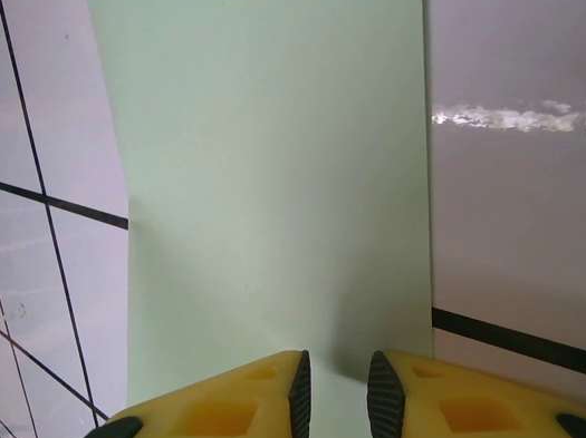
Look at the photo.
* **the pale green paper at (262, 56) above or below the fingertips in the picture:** above
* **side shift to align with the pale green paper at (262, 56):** 17mm to the left
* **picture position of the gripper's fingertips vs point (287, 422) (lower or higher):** higher
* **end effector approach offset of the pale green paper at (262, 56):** 25mm
